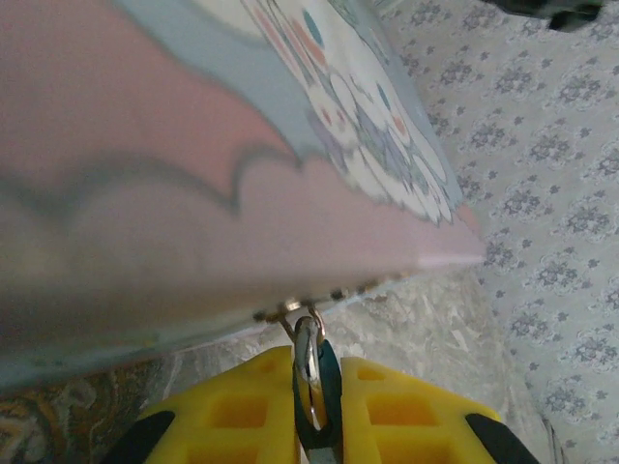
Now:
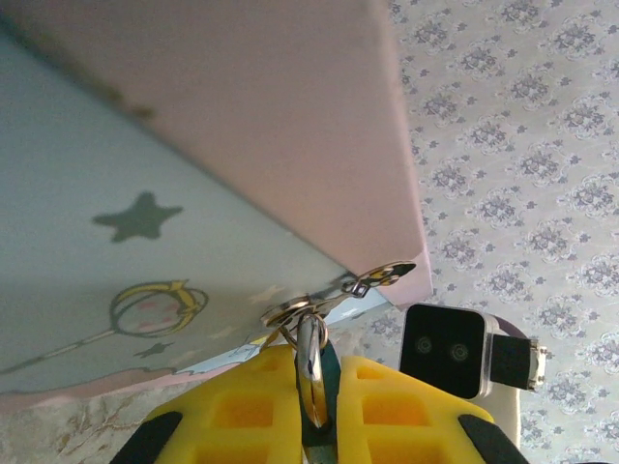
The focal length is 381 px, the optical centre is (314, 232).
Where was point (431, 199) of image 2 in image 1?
[536, 176]
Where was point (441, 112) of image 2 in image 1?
[516, 86]
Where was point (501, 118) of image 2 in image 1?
[588, 67]
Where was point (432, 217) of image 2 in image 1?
[543, 194]
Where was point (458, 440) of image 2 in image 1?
on the gripper
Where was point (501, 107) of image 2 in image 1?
[584, 57]
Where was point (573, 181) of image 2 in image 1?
out of view
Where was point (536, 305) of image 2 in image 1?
out of view
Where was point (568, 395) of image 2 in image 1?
out of view
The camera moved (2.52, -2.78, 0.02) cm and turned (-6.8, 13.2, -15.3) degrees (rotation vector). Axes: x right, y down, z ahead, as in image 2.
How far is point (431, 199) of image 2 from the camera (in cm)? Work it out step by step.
Match in image 1: (536, 176)
Lens distortion: small
Corrected for the turn = (536, 176) rotated by (6.8, -13.2, 15.3) degrees = (445, 182)
Parallax in y = 182 − 199 = -17 px
Pixels from centre = 182 − 232 = -50 px
Depth = (focal length × move down − pixels from centre × move ahead) ÷ parallax = (381 × (-2.78) − (-50) × 0.02) ÷ (-17) = (-1059.18 − (-1)) ÷ (-17) = -1058.18 ÷ (-17) = 62.2 cm
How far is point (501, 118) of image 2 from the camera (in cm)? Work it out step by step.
Match in image 1: (588, 67)
Lens distortion: small
Corrected for the turn = (588, 67) rotated by (6.8, -13.2, 15.3) degrees = (516, 100)
Parallax in y = 100 − 118 = -18 px
Pixels from centre = 100 − 232 = -132 px
Depth = (focal length × move down − pixels from centre × move ahead) ÷ parallax = (381 × (-2.78) − (-132) × 0.02) ÷ (-18) = (-1059.18 − (-2.64)) ÷ (-18) = -1056.54 ÷ (-18) = 58.7 cm
